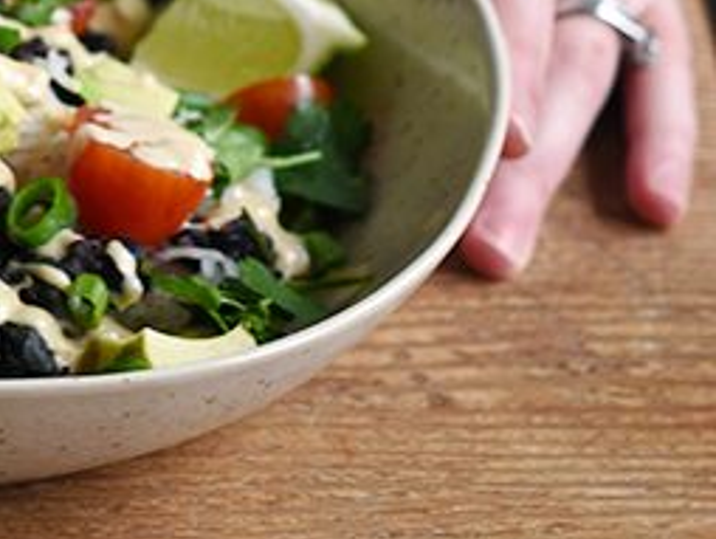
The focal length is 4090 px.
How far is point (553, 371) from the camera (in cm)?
77.0
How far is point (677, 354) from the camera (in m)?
0.776
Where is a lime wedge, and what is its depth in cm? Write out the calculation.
Location: (243, 23)
Endpoints: (136, 46), (339, 7)
Size in pixels = √((339 - 136)² + (46 - 7)²) = 207 px
Physical size ≈ 4.1 cm
Distance from the camera = focal length × physical size / size in pixels = 4090 × 4.1 / 207 = 81.0 cm
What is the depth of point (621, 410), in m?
0.761
